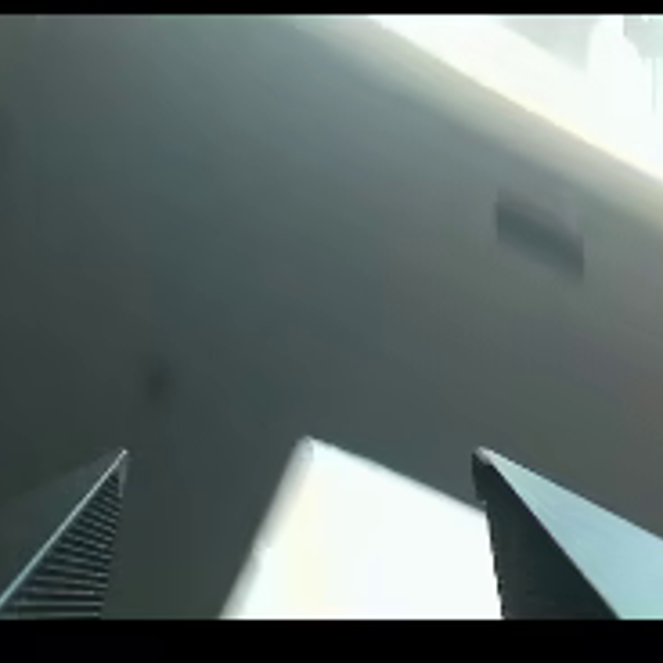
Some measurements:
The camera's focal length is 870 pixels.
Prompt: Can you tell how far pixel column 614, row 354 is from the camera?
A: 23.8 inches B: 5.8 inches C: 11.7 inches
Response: A

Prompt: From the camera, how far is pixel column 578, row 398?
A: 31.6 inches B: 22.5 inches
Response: B

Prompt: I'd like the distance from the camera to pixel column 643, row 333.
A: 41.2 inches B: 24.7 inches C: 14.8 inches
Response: B

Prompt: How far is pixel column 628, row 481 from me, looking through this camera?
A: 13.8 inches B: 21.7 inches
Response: B

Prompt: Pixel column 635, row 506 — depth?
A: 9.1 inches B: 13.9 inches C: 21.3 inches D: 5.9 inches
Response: C

